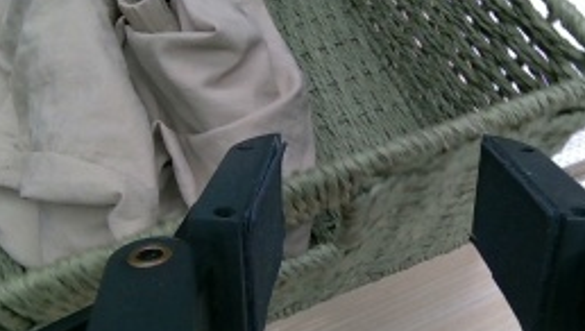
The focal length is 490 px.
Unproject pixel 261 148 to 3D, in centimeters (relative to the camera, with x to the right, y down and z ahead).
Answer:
(-0.6, -0.3, 10.3)

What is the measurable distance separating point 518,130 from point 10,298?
0.137m

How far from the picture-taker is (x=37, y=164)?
184mm

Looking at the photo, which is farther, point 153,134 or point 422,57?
point 422,57

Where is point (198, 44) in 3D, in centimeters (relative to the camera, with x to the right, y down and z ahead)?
(-3.3, -4.4, 18.4)

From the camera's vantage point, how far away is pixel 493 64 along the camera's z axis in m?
0.188

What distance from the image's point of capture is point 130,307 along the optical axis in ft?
0.213

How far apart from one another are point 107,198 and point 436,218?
0.386 feet

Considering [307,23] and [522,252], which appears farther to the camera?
[307,23]

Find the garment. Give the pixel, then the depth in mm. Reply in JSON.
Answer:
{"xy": [71, 73], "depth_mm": 193}

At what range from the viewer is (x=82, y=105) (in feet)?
0.611

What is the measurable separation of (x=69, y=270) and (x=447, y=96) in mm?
178

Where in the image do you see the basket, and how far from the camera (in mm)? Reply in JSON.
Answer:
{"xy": [459, 146], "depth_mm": 131}

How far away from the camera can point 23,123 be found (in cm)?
22.6

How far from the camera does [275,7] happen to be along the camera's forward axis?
31.2 cm

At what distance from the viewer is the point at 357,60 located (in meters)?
0.288

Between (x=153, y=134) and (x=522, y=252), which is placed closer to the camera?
(x=522, y=252)

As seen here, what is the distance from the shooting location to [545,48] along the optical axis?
159 mm

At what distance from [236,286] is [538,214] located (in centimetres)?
5.1
